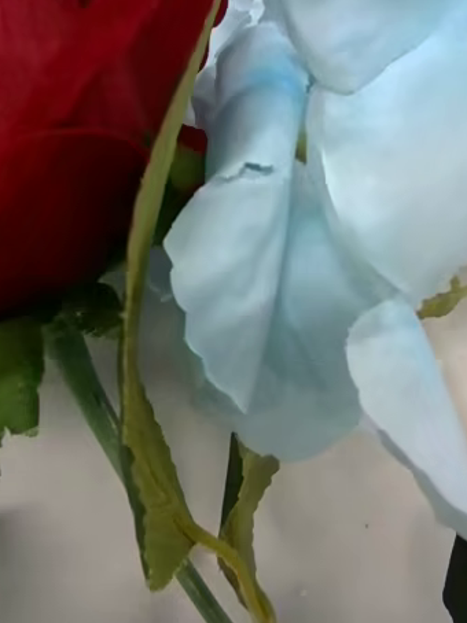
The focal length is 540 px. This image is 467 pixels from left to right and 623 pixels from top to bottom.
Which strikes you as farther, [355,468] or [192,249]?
[355,468]

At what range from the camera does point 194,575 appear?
0.403ft

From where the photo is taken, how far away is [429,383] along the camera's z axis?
6.5 cm

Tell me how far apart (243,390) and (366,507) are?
0.276 feet

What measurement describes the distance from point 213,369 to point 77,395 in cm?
6.5

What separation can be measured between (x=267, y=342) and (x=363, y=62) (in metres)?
0.04

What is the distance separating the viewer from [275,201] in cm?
7.1

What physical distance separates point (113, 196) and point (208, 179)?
13 mm

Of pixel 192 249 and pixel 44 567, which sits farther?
pixel 44 567

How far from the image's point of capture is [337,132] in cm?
6.9

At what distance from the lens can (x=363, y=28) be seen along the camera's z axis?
64mm

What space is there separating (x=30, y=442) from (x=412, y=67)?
104 mm

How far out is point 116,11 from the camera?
2.35 inches

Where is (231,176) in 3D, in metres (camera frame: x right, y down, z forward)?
(0.000, -0.017, 0.068)

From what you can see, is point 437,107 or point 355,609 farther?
point 355,609

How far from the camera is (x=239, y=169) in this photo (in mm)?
69

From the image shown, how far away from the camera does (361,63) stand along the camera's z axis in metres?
0.07

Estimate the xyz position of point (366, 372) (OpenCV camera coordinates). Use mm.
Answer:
(15, 7, 62)

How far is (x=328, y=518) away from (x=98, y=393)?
0.210 feet

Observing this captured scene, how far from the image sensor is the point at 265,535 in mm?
132

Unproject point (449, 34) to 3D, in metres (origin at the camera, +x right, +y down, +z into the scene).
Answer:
(0.026, -0.034, 0.063)
